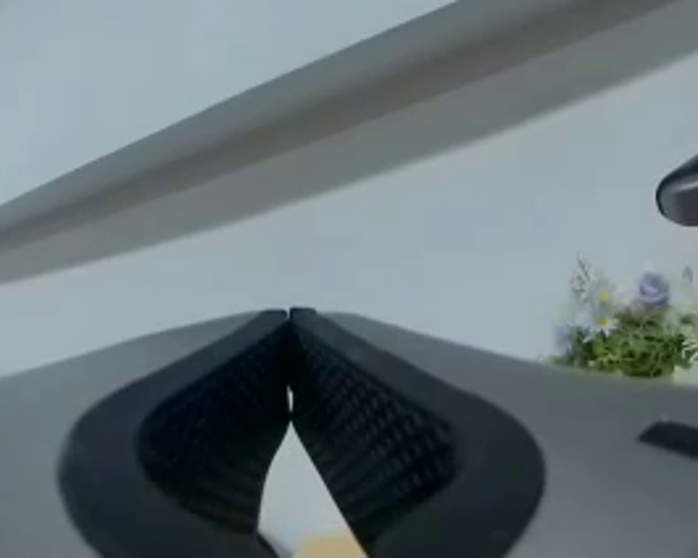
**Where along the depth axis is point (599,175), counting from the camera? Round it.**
57 centimeters

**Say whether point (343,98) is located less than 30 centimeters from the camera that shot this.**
No

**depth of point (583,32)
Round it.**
55 centimeters

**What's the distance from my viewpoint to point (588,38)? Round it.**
55 centimeters

